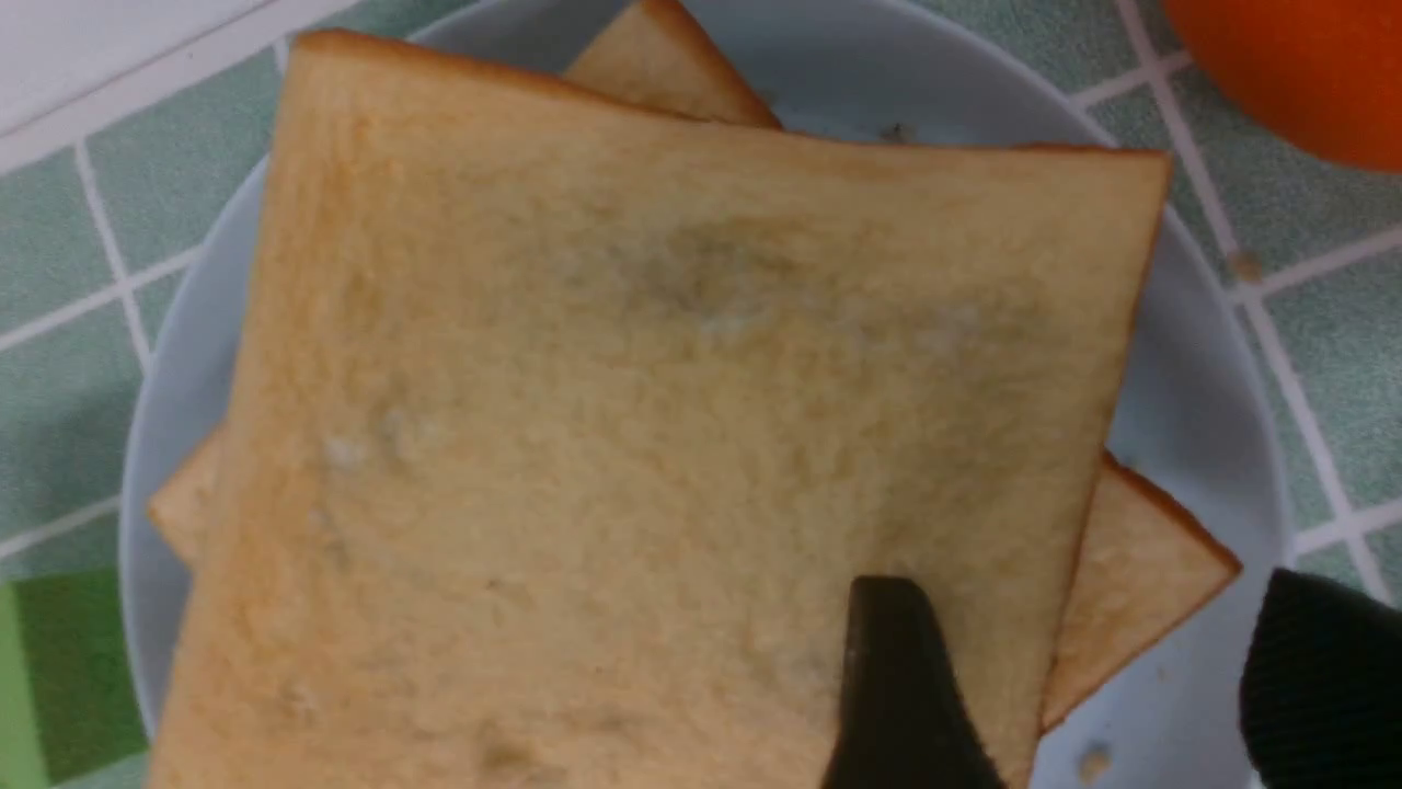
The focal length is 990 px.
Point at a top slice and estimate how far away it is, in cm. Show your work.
Pixel: (657, 437)
Edges: (229, 409), (1110, 420)
Apparent size = sqrt((1110 - 229)^2 + (420 - 409)^2) = 881 px
Real size: about 10.7 cm
Distance = focal length * real size / apparent size = 990 * 10.7 / 881 = 12.0 cm
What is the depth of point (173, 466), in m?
0.17
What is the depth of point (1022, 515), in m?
0.11
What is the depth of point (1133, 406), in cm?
15.1
